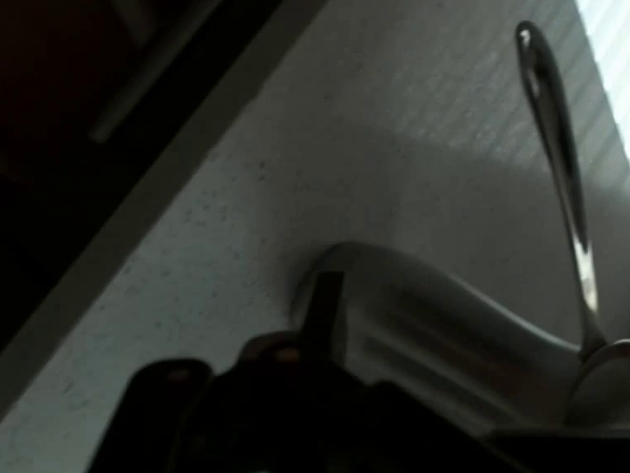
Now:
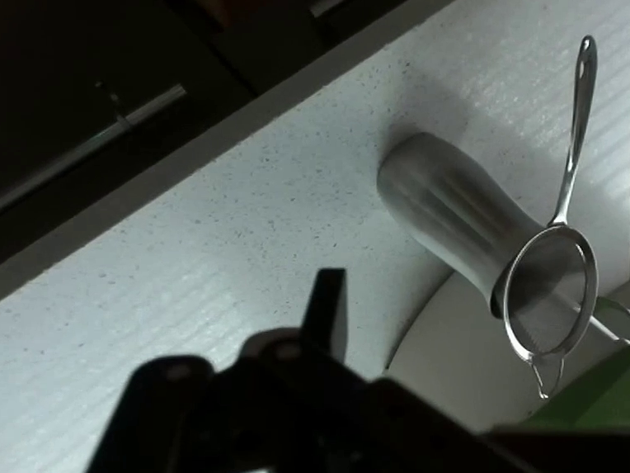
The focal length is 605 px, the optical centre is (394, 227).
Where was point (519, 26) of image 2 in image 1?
[415, 46]
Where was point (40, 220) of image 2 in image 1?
out of view
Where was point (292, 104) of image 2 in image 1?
[90, 302]
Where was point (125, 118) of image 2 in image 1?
out of view
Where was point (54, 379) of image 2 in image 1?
out of view
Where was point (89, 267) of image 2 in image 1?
out of view
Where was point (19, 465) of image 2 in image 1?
out of view
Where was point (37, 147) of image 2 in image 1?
out of view
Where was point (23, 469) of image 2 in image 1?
out of view
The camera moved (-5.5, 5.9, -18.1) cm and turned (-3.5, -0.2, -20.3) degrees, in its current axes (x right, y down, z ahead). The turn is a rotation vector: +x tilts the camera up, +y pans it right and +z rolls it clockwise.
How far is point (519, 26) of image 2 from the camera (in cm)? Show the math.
Same point in image 1: (415, 46)
Lens distortion: small
Without the rotation = (415, 46) rotated by (3.5, 0.2, 20.3) degrees = (487, 25)
Parallax in x = 487 − 519 = -32 px
Pixels from centre = 487 − 394 = 93 px
Depth = (focal length × move right − pixels from centre × move ahead) ÷ parallax = (605 × (-5.5) − 93 × (-18.1)) ÷ (-32) = (-3327.5 − (-1683.3)) ÷ (-32) = -1644.2 ÷ (-32) = 51.4 cm
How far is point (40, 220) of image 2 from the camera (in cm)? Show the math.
Same point in image 1: out of view, so can't triangulate
Depth ≈ 44.1 cm
